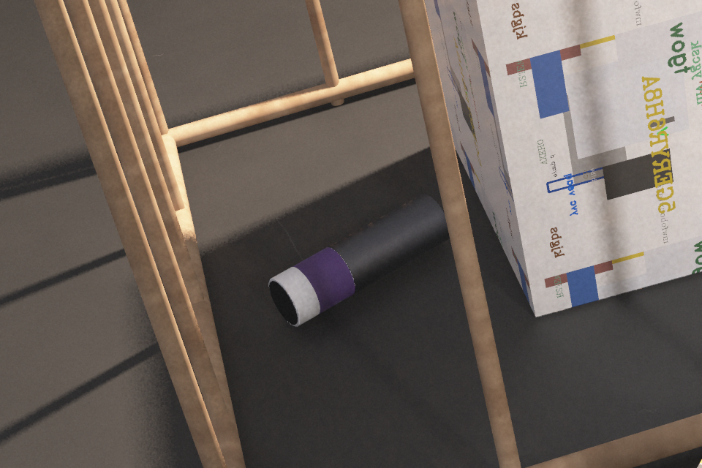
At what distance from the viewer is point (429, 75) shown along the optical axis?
25.6 centimetres

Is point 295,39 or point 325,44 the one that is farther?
point 295,39

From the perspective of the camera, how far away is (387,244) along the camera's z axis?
1.271ft

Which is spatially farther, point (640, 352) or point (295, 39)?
point (295, 39)

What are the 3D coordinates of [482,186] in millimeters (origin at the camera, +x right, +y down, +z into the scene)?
(36, -13, 399)

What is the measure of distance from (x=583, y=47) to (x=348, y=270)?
9.1cm

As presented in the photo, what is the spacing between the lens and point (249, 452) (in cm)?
34.7

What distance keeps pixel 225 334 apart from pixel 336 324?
0.100ft

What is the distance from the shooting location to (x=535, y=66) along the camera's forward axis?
32.9 centimetres

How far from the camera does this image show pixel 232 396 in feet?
1.200

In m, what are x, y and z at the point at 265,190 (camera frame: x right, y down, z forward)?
(-0.026, -0.013, 0.448)

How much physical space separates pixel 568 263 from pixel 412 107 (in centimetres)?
12.8

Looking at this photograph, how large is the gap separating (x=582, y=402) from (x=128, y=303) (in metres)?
0.139

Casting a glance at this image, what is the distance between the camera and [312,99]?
0.480 m

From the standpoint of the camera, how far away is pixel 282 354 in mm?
376

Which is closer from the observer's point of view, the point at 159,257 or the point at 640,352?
the point at 159,257

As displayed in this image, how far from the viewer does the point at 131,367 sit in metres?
0.386
